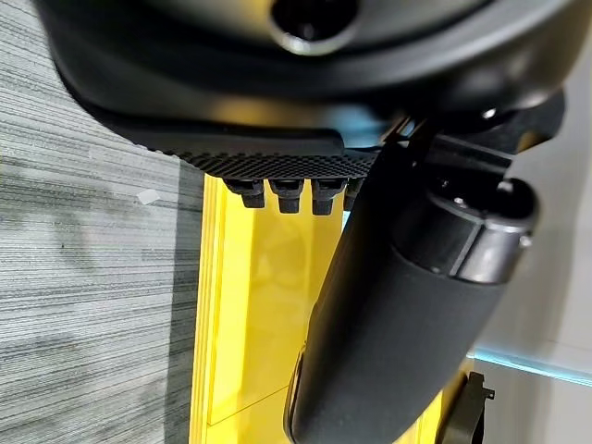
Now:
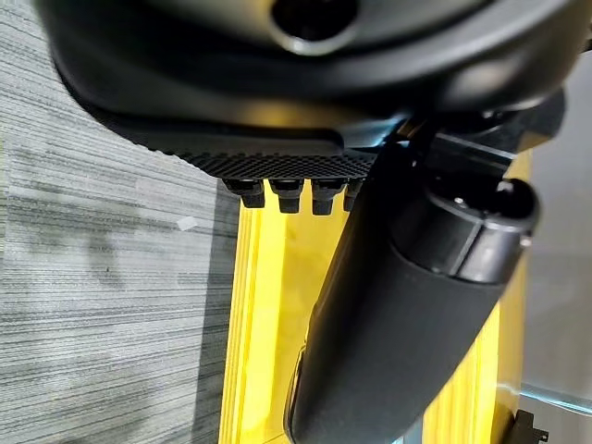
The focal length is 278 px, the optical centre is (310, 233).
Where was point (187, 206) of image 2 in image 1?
[148, 178]
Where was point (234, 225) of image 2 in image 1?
[199, 198]
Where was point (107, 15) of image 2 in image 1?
on the gripper
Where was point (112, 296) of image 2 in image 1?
[70, 274]
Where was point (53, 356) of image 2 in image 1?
[9, 337]
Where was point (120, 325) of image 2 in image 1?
[81, 303]
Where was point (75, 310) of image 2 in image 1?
[30, 289]
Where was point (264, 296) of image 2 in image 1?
[233, 271]
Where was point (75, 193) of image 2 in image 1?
[20, 163]
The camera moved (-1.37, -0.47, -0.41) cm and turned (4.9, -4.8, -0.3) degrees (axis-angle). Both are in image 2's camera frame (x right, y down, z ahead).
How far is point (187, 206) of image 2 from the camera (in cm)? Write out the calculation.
Same point in image 1: (148, 178)
Lens distortion: small
Without the rotation = (148, 178) rotated by (-4.9, 4.8, 0.3) degrees = (180, 203)
Disparity in x = 180 - 187 = -7 px, too small to triangulate
Depth ≈ 64.1 cm
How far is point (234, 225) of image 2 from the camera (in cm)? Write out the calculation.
Same point in image 1: (199, 198)
Lens distortion: small
Without the rotation = (199, 198) rotated by (-4.9, 4.8, 0.3) degrees = (226, 222)
Disparity in x = 226 - 234 = -8 px, too small to triangulate
Depth ≈ 73.2 cm
